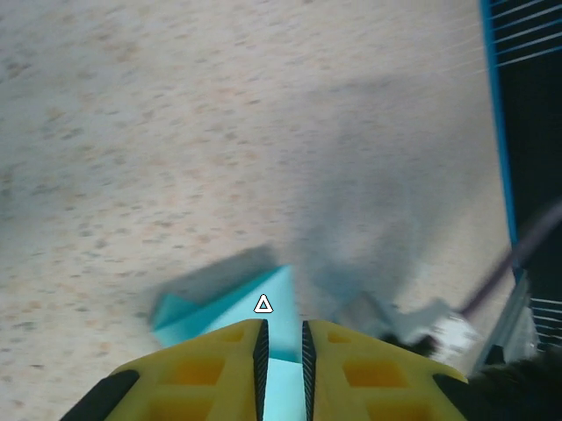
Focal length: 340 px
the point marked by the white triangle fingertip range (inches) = 3.9
